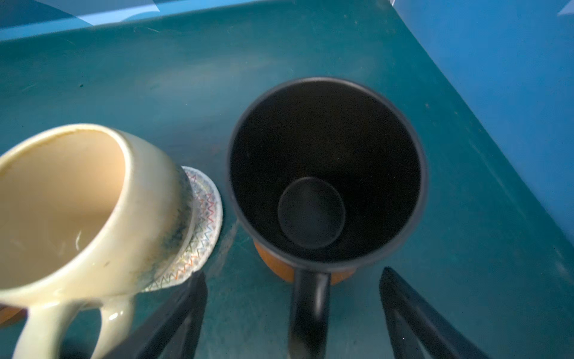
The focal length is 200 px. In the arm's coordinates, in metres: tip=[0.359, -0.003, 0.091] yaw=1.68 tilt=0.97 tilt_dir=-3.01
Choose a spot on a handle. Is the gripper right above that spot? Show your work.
Handle: at (309, 304)
Spot straight below the gripper: (286, 280)
Offset right in the image ≈ 0.010 m
Offset up in the image ≈ -0.008 m
Image right, in the arm's axes = (cos(yaw), sin(yaw)) = (cos(1.68), sin(1.68)) = (-0.109, 0.994)
Image up, in the arm's axes = (-sin(yaw), cos(yaw)) = (-0.994, -0.109)
Move = offset right · image right + offset up · image up = 0.010 · (-0.109, 0.994) + (-0.008) · (-0.994, -0.109) = (0.007, 0.011) m
New position = tip + move = (0.359, -0.003) + (0.007, 0.011) = (0.366, 0.008) m
Length of the move = √(0.007² + 0.011²) = 0.013 m
Lined up (within 0.02 m)? 0.013 < 0.02, so yes
